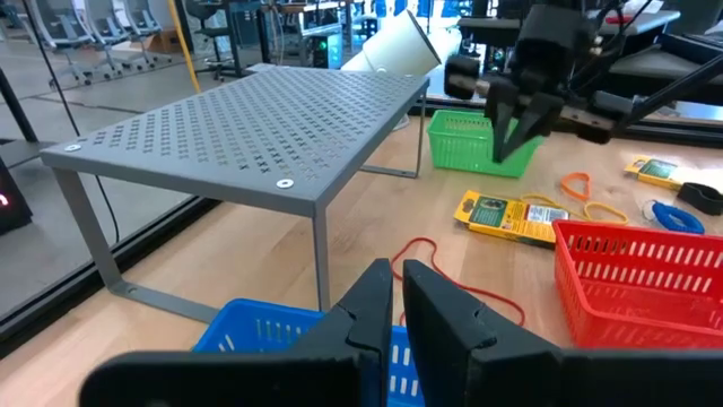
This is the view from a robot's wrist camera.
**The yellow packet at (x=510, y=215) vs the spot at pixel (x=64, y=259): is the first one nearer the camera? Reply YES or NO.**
YES.

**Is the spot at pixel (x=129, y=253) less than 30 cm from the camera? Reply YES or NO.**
NO.

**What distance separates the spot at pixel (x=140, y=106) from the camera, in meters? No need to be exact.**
3.43 m.

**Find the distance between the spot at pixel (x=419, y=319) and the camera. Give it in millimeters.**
87 mm.

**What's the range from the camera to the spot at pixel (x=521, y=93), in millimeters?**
374 mm.

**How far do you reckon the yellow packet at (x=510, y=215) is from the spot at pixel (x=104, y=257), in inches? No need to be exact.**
16 in.

